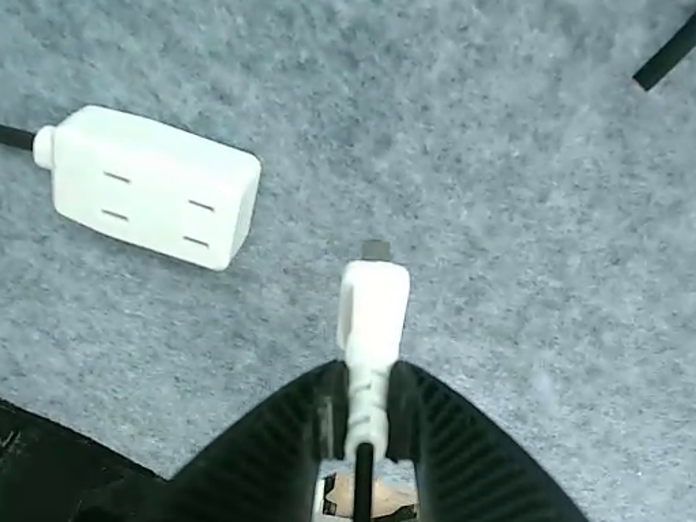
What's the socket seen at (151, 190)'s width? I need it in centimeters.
3.4
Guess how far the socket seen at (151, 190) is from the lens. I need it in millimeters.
165
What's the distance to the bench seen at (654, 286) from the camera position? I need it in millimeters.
197
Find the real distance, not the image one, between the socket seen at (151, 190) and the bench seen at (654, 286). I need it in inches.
6.0
